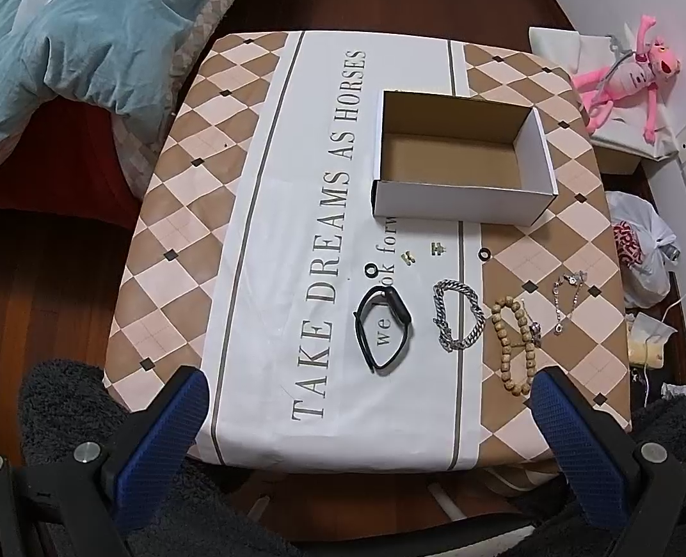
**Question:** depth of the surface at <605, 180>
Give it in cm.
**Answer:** 88.8 cm

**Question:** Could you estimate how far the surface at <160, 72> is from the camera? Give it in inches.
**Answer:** 17.6 in

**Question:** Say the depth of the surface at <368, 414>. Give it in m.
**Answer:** 0.342 m

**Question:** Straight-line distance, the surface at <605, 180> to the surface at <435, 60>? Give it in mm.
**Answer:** 721 mm

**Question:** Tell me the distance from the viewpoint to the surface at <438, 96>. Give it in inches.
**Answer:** 14.9 in

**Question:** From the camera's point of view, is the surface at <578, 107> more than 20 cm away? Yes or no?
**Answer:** yes

